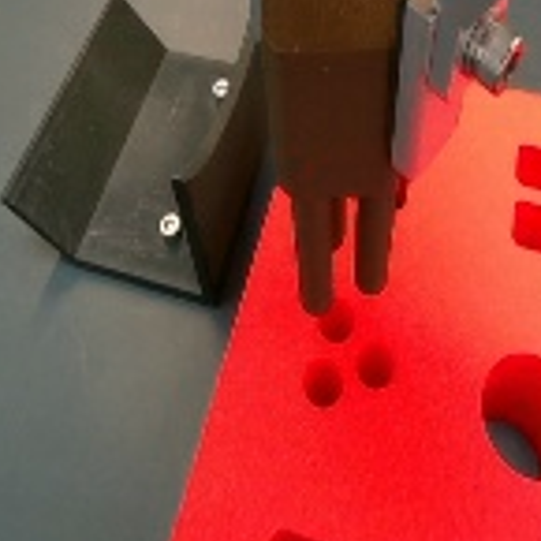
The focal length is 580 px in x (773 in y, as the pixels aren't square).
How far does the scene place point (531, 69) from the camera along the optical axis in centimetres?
33.7

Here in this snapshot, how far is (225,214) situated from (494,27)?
186 millimetres

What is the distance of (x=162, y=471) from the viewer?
26.3 centimetres

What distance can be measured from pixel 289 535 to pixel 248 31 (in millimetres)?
177

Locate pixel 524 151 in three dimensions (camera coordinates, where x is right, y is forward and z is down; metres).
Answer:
(0.116, 0.255, -0.041)

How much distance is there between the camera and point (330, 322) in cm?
23.6

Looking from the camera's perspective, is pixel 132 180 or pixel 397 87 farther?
pixel 132 180

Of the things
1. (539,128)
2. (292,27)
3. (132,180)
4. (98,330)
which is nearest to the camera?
(292,27)

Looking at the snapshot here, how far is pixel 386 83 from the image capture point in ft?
0.41

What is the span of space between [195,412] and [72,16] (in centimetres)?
23.5

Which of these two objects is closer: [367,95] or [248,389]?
[367,95]

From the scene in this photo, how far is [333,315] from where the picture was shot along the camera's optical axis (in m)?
0.23

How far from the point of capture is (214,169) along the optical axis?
10.10 inches

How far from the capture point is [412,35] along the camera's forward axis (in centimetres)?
11.2

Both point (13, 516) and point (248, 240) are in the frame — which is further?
point (248, 240)

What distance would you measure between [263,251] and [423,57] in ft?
0.45

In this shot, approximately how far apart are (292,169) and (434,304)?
0.339 feet

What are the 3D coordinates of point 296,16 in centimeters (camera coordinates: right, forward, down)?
(0.6, 12.2, -4.1)

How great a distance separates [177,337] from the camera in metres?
0.29

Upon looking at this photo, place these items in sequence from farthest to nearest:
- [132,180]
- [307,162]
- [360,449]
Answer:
[132,180] → [360,449] → [307,162]

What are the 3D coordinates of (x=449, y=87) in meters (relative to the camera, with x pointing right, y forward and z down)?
(0.037, 0.115, -0.028)

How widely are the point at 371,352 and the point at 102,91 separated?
0.19 metres

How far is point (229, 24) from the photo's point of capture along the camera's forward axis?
0.38m
